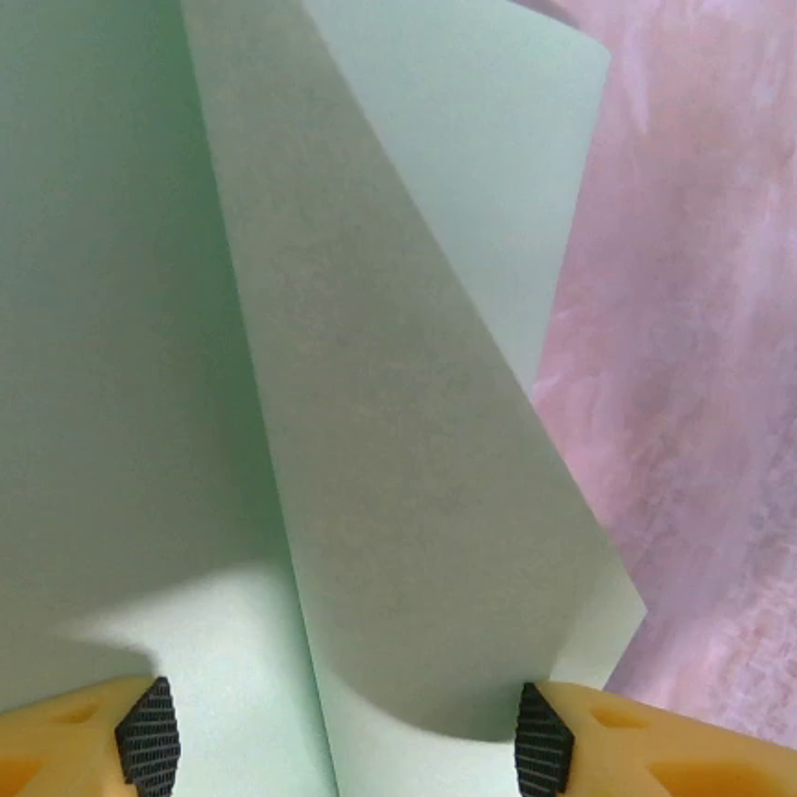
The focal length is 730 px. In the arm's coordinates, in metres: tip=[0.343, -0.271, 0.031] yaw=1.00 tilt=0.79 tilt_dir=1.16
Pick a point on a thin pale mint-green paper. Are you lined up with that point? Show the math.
Thin pale mint-green paper: at (458, 570)
Spot straight below the gripper: (344, 713)
Gap right in the image ≈ 0.009 m
Gap up in the image ≈ 0.021 m
Image right, in the arm's axes = (cos(yaw), sin(yaw)) = (cos(1.00), sin(1.00)) = (0.540, 0.841)
Image up, in the arm's axes = (-sin(yaw), cos(yaw)) = (-0.841, 0.540)
Move = gap right × image right + gap up × image up = 0.009 × (0.540, 0.841) + 0.021 × (-0.841, 0.540) = (-0.013, 0.019) m
Goal = tip + move = (0.343, -0.271) + (-0.013, 0.019) = (0.330, -0.252) m
Distance to move = √((-0.013)² + 0.019²) = 0.023 m
Lined up (within 0.02 m)? 0.023 ≥ 0.02, so no
